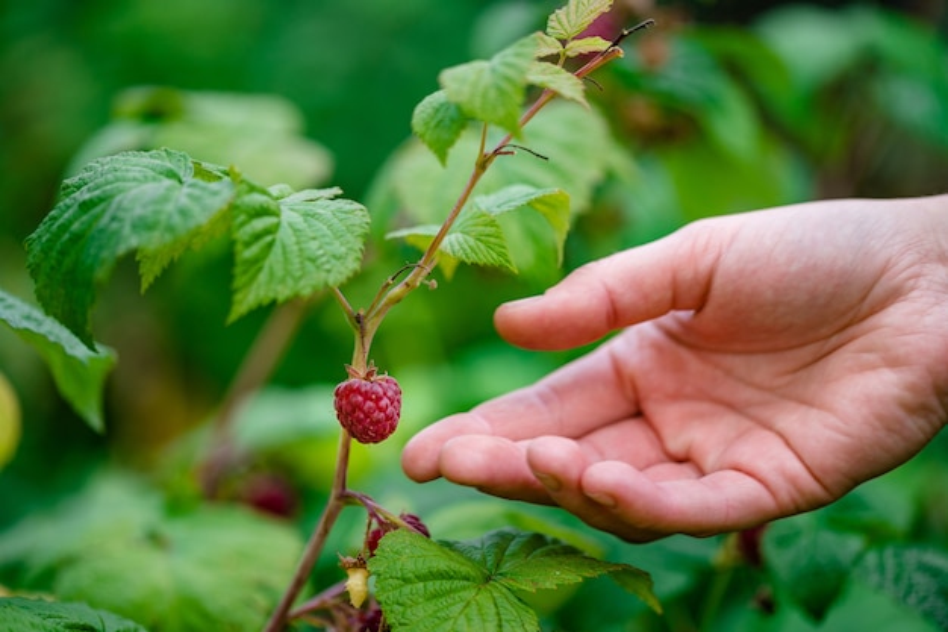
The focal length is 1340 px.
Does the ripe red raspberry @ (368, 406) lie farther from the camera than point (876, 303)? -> No
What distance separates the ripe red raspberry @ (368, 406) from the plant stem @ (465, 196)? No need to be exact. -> distance from the ripe red raspberry @ (368, 406) to the plant stem @ (465, 196) is roughly 6 cm
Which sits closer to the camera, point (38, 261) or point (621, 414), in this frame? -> Depth-wise, of point (38, 261) and point (621, 414), the nearer is point (38, 261).
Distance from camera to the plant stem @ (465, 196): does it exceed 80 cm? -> No
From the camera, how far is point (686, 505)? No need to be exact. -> The depth of point (686, 505) is 38 cm.
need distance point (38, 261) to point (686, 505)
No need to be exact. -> Taking depth into account, point (38, 261) and point (686, 505) are 19 cm apart.
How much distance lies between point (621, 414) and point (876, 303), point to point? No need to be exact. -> The distance of point (621, 414) from point (876, 303) is about 9 cm.
